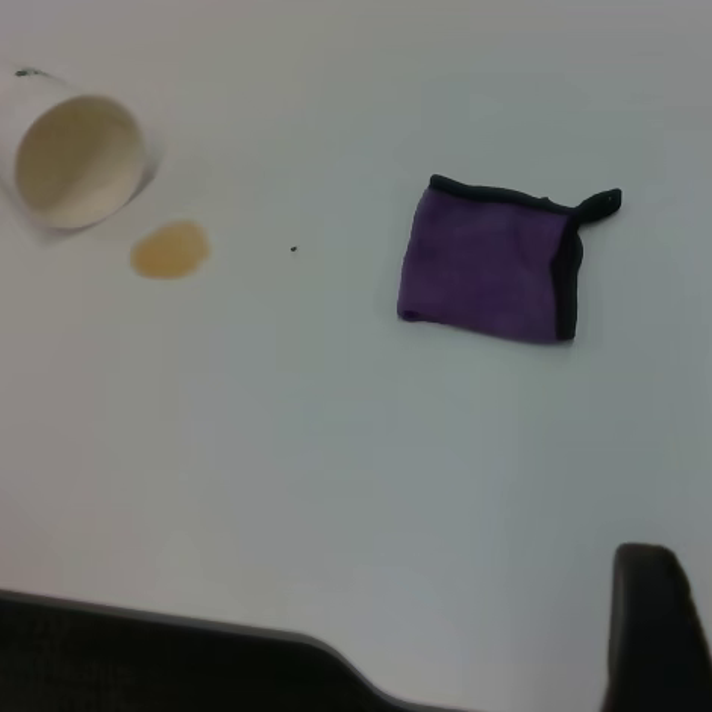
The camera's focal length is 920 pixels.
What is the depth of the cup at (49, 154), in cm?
59.5
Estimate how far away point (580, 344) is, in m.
0.564
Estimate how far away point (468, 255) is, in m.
0.590
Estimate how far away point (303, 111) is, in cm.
66.8
